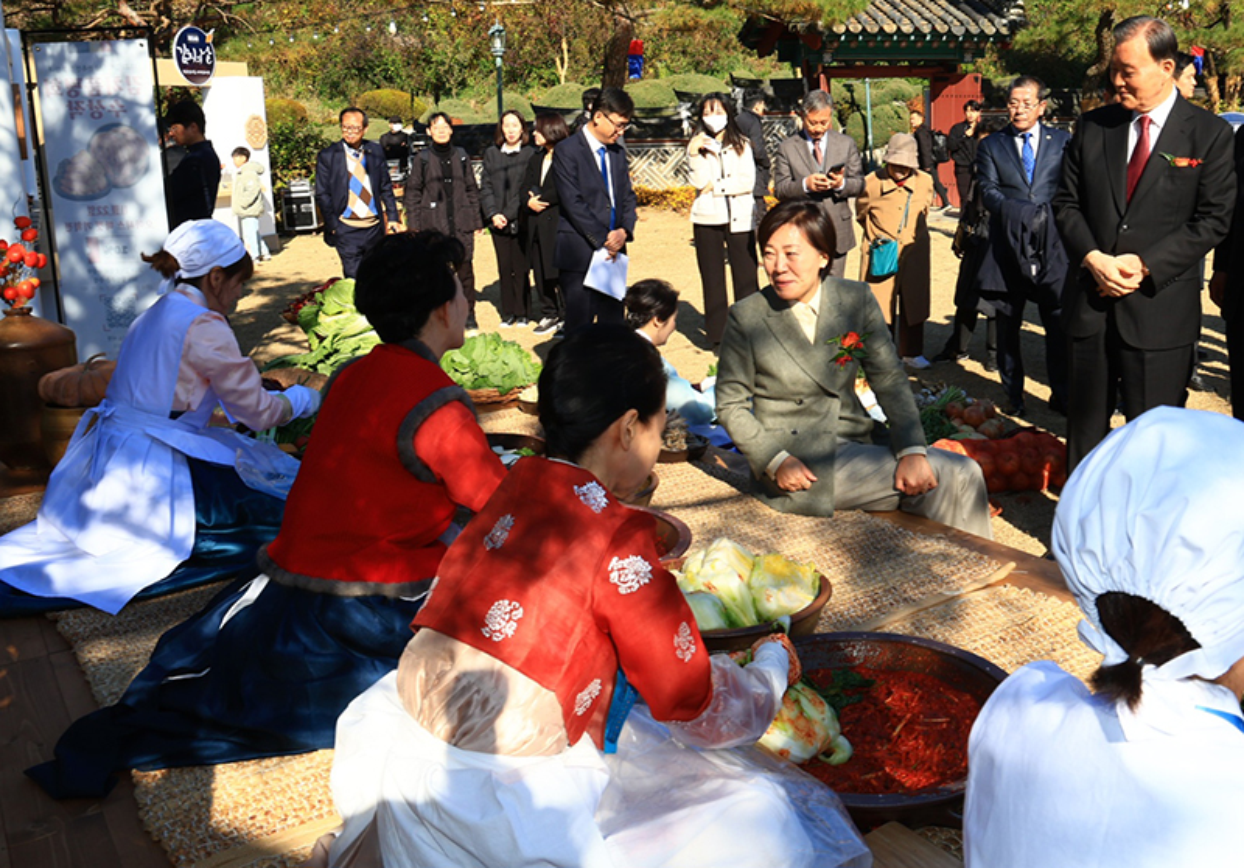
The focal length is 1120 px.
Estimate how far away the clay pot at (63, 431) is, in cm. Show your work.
Edge pixels: (51, 405), (51, 467)
Real span ~ 27.8 cm
Apparent span = 467 - 405 = 62 px
Distance = focal length * real span / apparent span = 1120 * 27.8 / 62 = 502.2 cm
